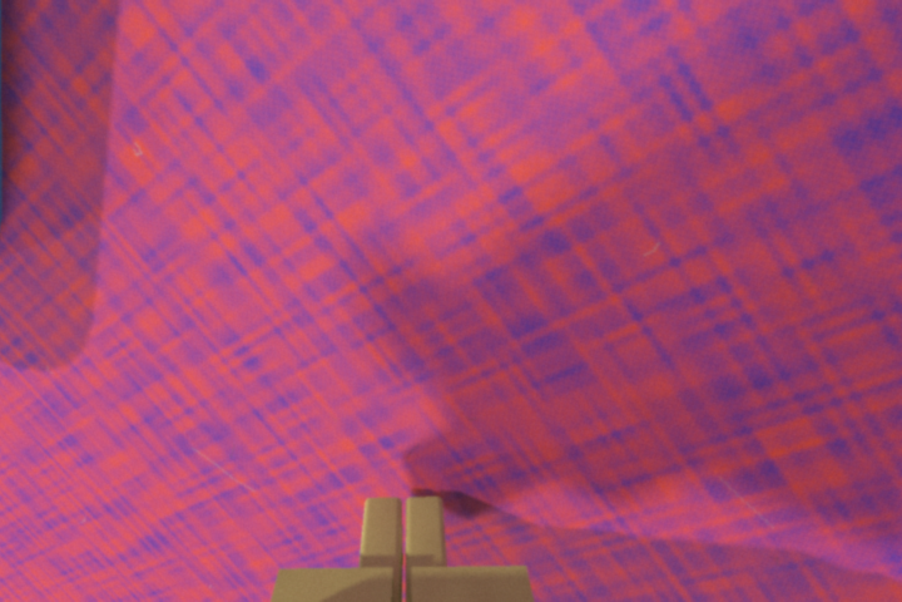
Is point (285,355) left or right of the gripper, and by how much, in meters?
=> Left 0.021 m.
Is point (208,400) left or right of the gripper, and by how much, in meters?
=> Left 0.038 m.
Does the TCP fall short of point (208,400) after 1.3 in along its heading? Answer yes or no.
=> No.
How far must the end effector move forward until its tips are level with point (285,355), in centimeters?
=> 0.8 cm.
